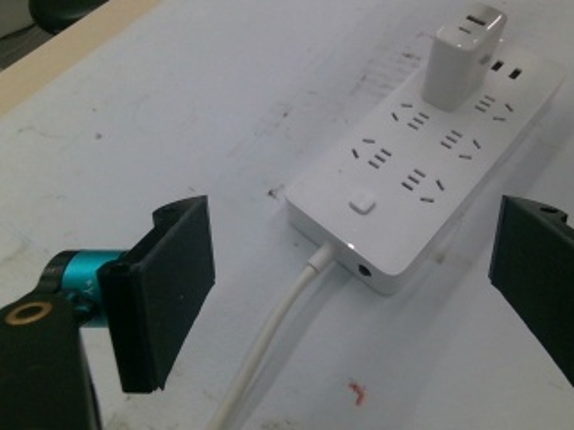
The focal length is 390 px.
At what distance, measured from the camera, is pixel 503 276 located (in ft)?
0.34

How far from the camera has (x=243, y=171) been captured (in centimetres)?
28.7

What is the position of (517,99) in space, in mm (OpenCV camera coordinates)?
(158, -80, 255)

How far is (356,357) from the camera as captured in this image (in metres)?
0.21

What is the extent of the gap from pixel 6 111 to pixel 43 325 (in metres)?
0.38

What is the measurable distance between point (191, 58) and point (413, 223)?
0.860 ft

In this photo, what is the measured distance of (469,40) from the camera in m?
0.22

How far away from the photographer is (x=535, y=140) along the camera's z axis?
0.27m

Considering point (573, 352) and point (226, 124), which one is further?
point (226, 124)

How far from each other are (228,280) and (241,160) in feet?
0.31

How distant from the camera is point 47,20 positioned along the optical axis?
2.949 ft

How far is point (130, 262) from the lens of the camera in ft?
0.24

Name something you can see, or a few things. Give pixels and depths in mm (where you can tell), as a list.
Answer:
- square button (363,205): 222 mm
- strip (422,169): 234 mm
- white cord (271,319)

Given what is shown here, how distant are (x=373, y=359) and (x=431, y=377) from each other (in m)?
0.03

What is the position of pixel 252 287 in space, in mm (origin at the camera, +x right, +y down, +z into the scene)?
(-21, 44, 239)

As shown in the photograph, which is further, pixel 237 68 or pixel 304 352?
pixel 237 68

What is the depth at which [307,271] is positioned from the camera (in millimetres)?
223

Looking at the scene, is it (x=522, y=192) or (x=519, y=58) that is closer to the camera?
(x=522, y=192)
